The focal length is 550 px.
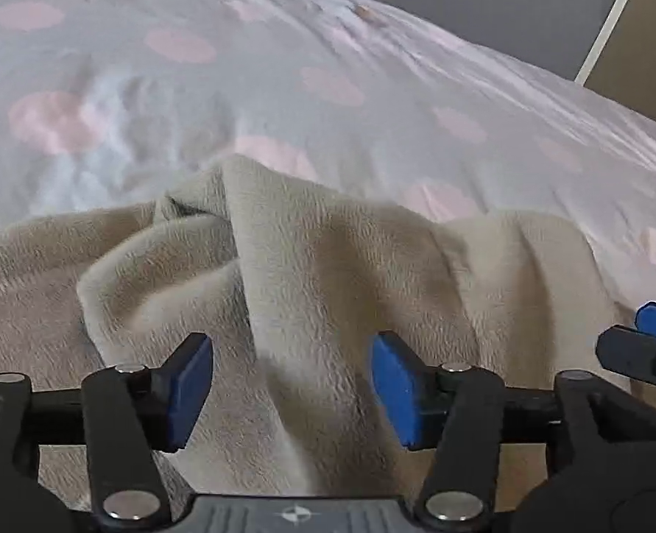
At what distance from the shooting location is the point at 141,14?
48.8 cm

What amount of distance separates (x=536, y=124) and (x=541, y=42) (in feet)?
3.919

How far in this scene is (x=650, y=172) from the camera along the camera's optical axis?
0.722 metres

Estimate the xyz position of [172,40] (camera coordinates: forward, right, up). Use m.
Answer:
(0.464, -0.143, 0.207)

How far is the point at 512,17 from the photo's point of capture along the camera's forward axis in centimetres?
156.7

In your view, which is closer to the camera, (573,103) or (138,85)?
(138,85)

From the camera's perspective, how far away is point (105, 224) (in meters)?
0.254

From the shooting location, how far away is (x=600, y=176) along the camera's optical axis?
0.615 m

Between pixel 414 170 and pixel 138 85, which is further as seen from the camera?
pixel 414 170

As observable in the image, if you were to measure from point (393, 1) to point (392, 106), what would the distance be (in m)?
1.189

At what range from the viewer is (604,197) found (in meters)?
0.570

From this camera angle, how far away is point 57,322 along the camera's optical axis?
20.9cm

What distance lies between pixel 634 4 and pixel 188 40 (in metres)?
1.610

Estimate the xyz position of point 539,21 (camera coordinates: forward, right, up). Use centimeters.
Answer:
(157.4, 70.4, 78.1)

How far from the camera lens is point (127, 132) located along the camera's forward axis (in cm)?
33.8

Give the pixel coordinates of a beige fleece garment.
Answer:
(329,268)

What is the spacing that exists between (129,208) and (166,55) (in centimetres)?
22.6

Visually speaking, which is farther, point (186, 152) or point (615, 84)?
point (615, 84)
